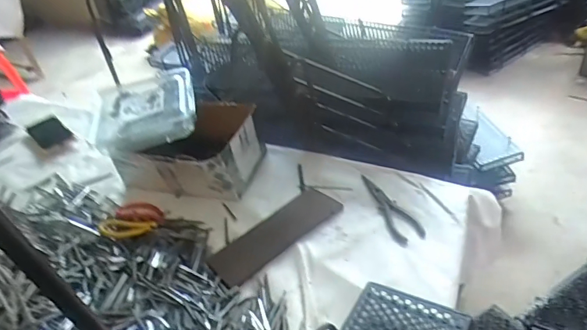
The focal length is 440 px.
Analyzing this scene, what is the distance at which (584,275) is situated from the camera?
3.851ft

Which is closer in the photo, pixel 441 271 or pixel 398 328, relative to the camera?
pixel 398 328

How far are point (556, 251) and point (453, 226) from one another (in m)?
0.821

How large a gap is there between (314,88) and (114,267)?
49.0 centimetres

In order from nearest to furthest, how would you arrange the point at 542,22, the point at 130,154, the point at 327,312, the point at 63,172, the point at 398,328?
the point at 398,328 < the point at 327,312 < the point at 130,154 < the point at 63,172 < the point at 542,22

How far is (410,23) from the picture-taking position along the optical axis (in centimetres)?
253.7

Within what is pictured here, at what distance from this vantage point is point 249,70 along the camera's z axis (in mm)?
989

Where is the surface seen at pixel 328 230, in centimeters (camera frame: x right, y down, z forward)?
(6.4, 11.9, 79.7)

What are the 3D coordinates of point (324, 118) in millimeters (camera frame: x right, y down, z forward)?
(68, -99, 952)

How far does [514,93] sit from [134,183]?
1.733 metres

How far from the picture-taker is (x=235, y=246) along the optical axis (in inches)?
31.51

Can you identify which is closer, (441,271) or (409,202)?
(441,271)

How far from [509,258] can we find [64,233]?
122.8 centimetres

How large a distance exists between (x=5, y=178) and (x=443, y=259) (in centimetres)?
98.0

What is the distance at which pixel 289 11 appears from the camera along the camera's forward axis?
1.032 m

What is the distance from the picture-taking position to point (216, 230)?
2.747ft

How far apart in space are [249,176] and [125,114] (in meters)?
0.282

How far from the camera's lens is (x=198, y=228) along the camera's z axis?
845mm

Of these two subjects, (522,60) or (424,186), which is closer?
(424,186)

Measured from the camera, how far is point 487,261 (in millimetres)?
927

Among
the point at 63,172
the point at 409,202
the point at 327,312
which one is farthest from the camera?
the point at 63,172

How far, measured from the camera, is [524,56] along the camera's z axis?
2.306 meters

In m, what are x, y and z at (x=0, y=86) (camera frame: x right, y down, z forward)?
(-1.508, -0.405, 2.358)
